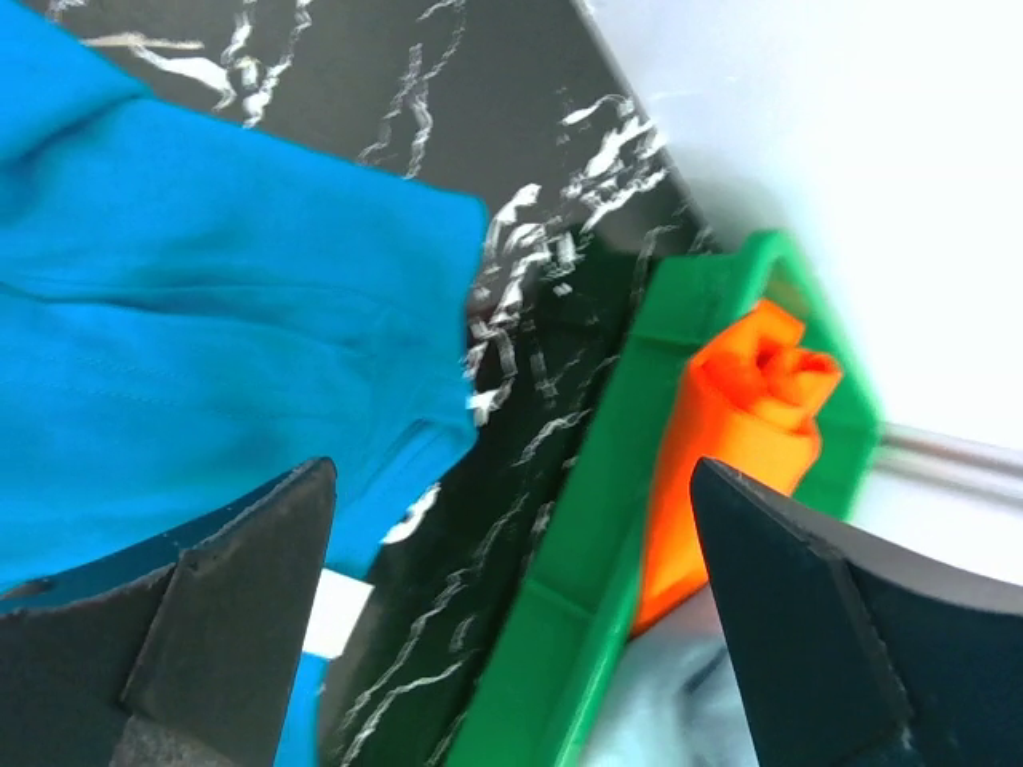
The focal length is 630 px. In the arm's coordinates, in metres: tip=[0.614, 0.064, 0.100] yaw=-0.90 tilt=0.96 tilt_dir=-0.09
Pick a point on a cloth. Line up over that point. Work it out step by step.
Cloth: at (673, 711)
Spot straight below the gripper: (348, 412)
Gap right in the picture: about 0.073 m
Gap up in the picture: about -0.109 m
Picture right, in the arm's axes = (cos(yaw), sin(yaw)) = (cos(-0.90), sin(-0.90)) = (0.622, -0.783)
Picture up, in the arm's axes = (-sin(yaw), cos(yaw)) = (0.783, 0.622)
Move = gap right * picture right + gap up * picture up = 0.073 * (0.622, -0.783) + (-0.109) * (0.783, 0.622) = (-0.040, -0.125) m
Goal = tip + move = (0.614, 0.064) + (-0.040, -0.125) = (0.574, -0.061) m
Distance to move = sqrt((-0.040)^2 + (-0.125)^2) = 0.131 m
Lined up before moving (within 0.02 m)? 0.131 >= 0.02, so no
